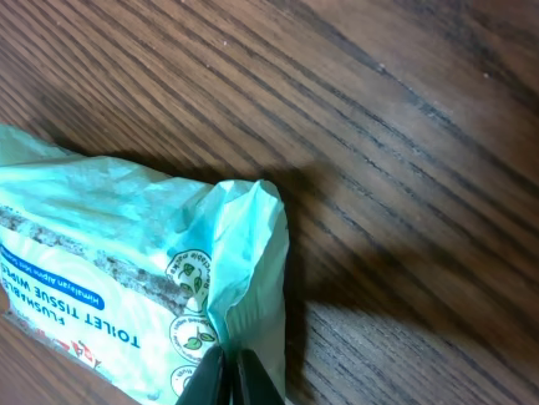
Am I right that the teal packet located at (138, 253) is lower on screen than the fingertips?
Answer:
no
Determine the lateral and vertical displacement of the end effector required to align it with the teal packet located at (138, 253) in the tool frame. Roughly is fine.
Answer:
left 2 centimeters; up 2 centimeters
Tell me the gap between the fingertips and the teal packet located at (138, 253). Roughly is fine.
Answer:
4 centimeters
